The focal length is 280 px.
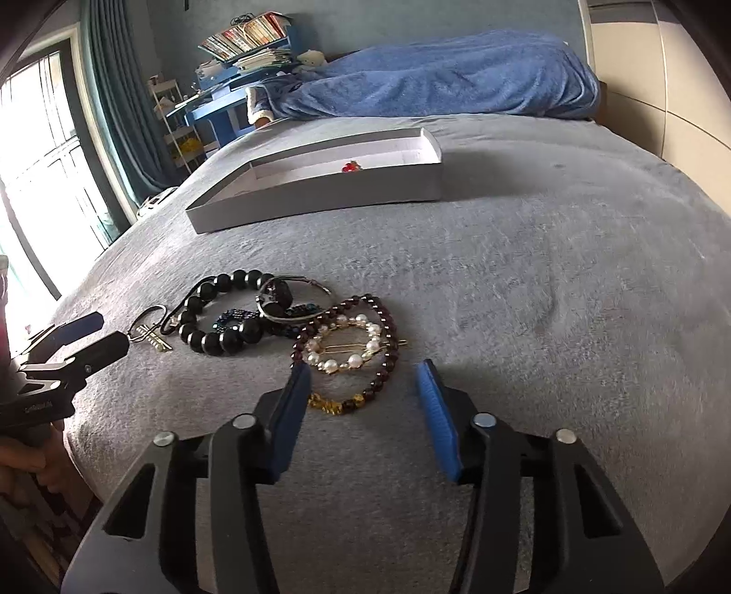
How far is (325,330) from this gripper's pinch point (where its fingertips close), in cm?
3.7

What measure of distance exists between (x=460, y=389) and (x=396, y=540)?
0.224ft

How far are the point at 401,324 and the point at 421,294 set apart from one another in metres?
0.025

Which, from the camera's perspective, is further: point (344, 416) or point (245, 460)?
point (344, 416)

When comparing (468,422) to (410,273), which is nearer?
(468,422)

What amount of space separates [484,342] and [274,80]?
1.356 meters

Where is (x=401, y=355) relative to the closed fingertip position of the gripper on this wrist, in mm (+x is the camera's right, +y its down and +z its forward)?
(18, -10, 3)

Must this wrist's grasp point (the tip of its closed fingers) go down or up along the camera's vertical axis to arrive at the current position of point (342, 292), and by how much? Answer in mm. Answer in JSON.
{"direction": "up", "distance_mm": 41}

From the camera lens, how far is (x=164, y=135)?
147.9cm

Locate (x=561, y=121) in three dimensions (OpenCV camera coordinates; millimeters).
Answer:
(639, -571, 591)

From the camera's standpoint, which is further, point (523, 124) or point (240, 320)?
point (523, 124)

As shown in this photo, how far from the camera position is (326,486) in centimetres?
9.0

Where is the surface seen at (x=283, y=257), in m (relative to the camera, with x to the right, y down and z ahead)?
(-0.062, -0.034, 0.217)

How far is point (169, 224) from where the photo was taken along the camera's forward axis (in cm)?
37.9

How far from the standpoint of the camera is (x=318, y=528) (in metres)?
0.078

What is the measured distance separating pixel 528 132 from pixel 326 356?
0.633 meters

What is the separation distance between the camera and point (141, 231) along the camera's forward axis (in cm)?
38.0

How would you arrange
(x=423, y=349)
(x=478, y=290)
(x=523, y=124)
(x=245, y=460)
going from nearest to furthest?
1. (x=245, y=460)
2. (x=423, y=349)
3. (x=478, y=290)
4. (x=523, y=124)

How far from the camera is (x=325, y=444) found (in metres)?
0.104

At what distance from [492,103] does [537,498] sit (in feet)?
3.401

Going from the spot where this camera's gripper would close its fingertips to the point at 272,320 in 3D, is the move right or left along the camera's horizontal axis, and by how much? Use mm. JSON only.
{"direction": "left", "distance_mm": 51}

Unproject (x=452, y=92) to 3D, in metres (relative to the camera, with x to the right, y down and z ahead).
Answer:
(0.312, -0.715, 0.735)

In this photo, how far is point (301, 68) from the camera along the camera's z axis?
4.133 ft

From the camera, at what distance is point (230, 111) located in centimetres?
160.7

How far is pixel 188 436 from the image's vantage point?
0.111 meters

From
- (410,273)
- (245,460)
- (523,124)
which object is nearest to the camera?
(245,460)

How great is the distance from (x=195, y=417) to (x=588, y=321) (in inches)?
8.55
